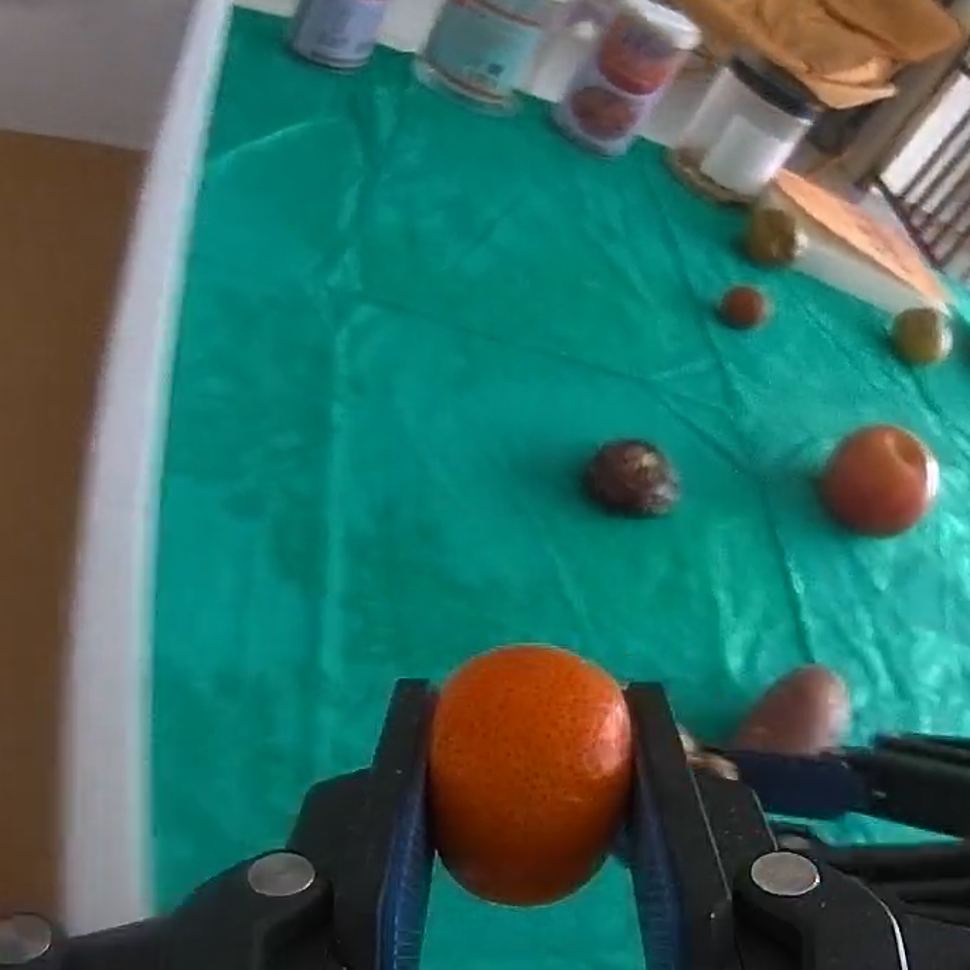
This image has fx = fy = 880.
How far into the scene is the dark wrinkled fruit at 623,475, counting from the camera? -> 39.6 centimetres
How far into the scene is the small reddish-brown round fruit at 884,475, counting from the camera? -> 45.5 centimetres
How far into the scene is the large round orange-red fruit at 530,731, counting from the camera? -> 9.8 centimetres
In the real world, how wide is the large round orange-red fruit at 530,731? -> 2.4 centimetres
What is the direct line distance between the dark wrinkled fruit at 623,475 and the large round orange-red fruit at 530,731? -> 30.3 centimetres
